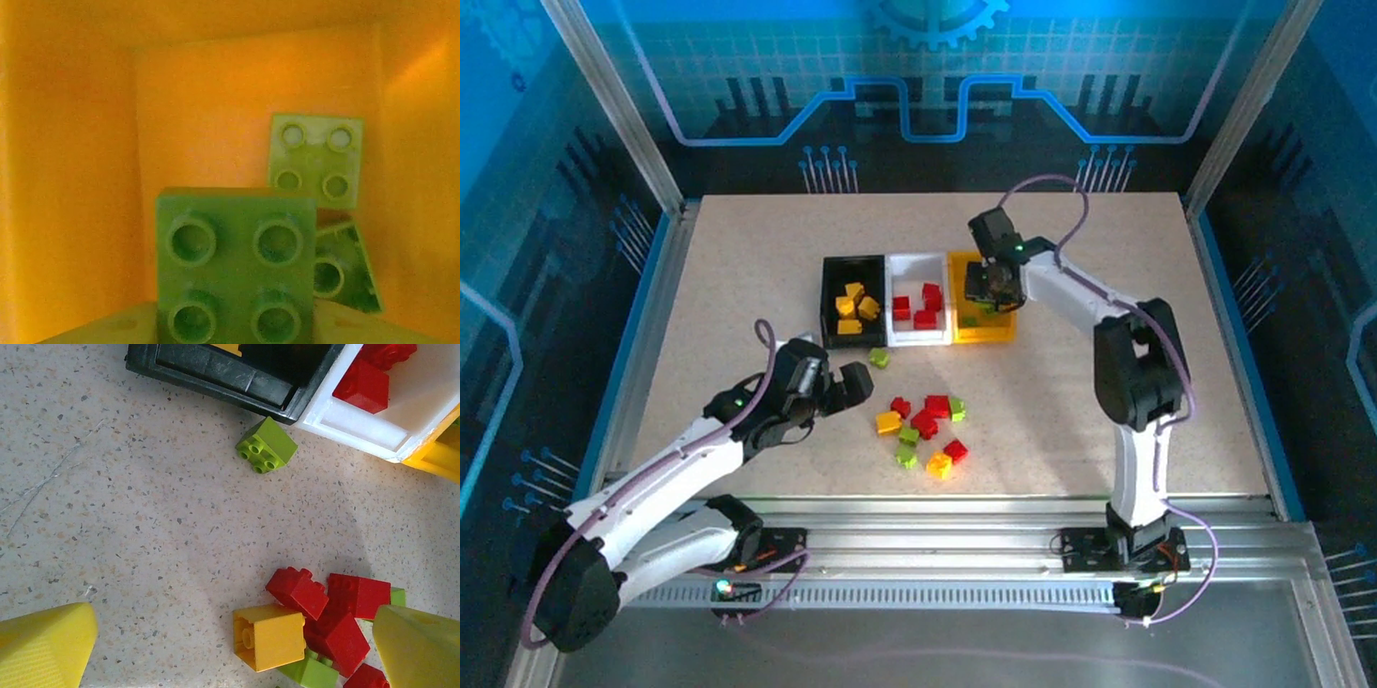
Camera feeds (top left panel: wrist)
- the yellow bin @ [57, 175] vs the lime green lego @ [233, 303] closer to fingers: the lime green lego
